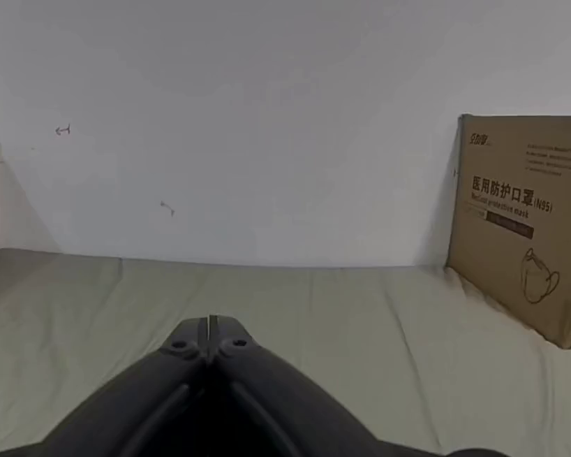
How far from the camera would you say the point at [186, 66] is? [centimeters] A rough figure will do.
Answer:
around 104 centimeters
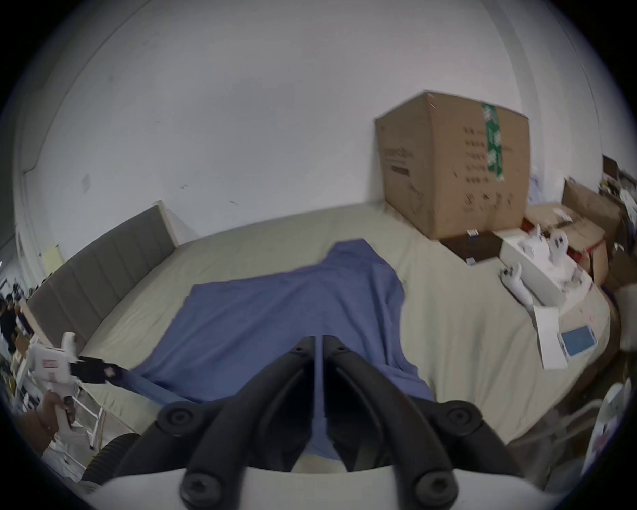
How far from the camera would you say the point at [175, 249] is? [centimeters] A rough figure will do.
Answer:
around 120 centimeters
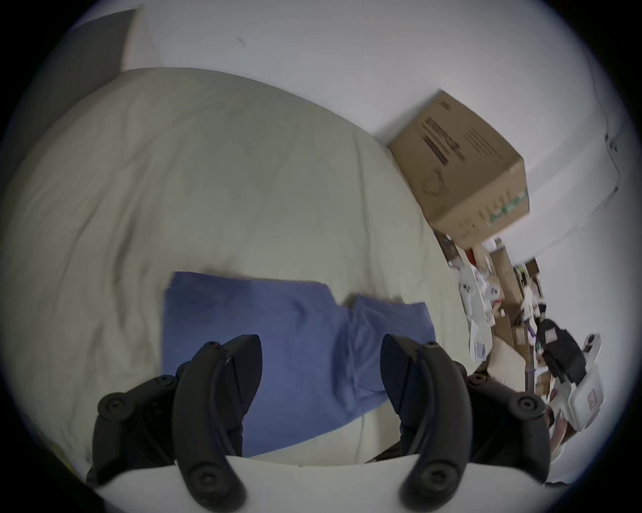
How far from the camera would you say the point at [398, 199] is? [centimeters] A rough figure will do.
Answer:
around 61 centimeters
